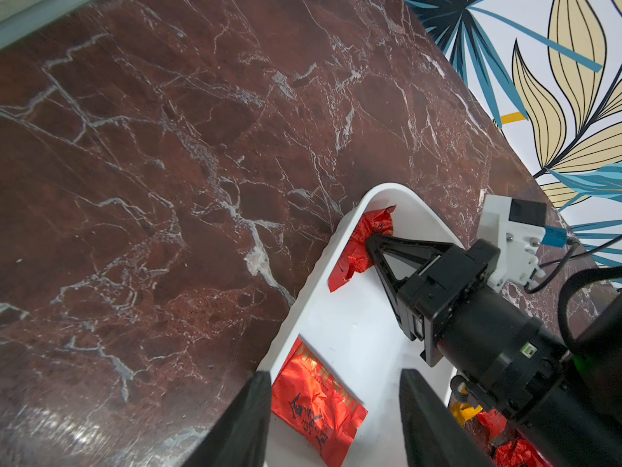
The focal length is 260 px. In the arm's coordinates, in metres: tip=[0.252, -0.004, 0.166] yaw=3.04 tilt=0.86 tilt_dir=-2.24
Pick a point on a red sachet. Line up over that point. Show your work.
Red sachet: pixel (310, 401)
Spot straight below the gripper: (239, 332)
Gap right in the image ~ 0.060 m
Gap up in the image ~ -0.055 m
Image right, in the arm's axes = (cos(yaw), sin(yaw)) = (cos(3.04), sin(3.04)) = (-0.995, 0.101)
Image up, in the arm's axes = (-sin(yaw), cos(yaw)) = (-0.101, -0.995)
Move = gap right * image right + gap up * image up = 0.060 * (-0.995, 0.101) + (-0.055) * (-0.101, -0.995) = (-0.054, 0.061) m
Goal = tip + move = (0.252, -0.004) + (-0.054, 0.061) = (0.198, 0.057) m
Distance to move = sqrt((-0.054)**2 + 0.061**2) = 0.081 m
Lined up to begin with (within 0.02 m)? 0.081 >= 0.02, so no
